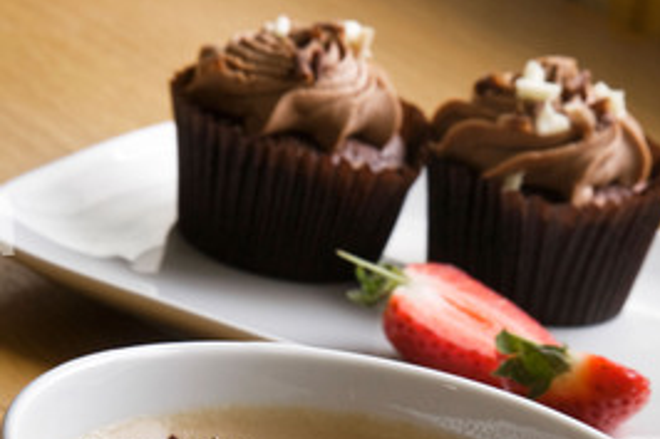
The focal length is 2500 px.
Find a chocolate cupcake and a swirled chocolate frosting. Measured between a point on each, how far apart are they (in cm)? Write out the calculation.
Chocolate cupcake: at (547, 192), depth ≈ 60.7 cm
Swirled chocolate frosting: at (301, 83), depth ≈ 58.7 cm
Difference across the image ≈ 6.3 cm
Depth difference = 60.7 - 58.7 = 2.0 cm
Distance = √(difference across the image² + depth difference²) = √(6.3² + 2.0²) = 6.6 cm
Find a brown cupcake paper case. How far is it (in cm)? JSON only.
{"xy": [547, 241], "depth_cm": 59.7}
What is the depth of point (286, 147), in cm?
59.2
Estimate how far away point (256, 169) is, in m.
0.591
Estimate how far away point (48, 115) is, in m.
0.615
